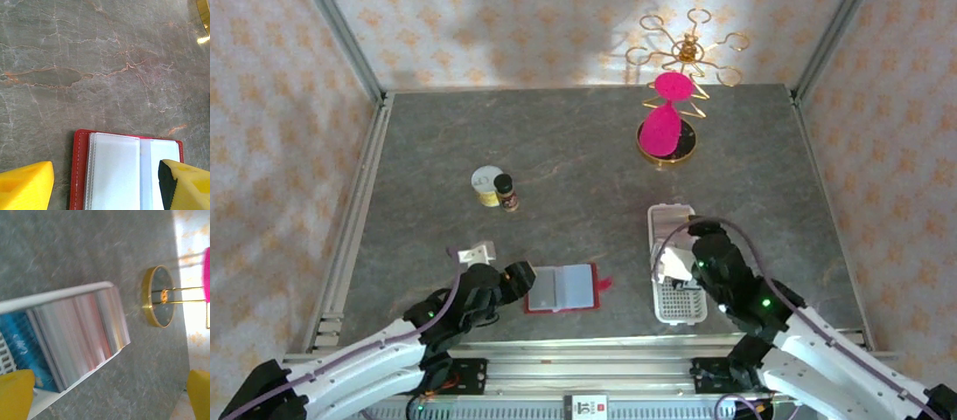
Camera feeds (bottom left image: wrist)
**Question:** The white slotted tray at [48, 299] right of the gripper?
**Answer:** no

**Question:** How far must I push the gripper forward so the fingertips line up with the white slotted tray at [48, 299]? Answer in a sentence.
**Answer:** I'd say 3.6in.

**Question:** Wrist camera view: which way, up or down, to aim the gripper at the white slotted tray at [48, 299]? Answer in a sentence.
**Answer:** Move the hand up.

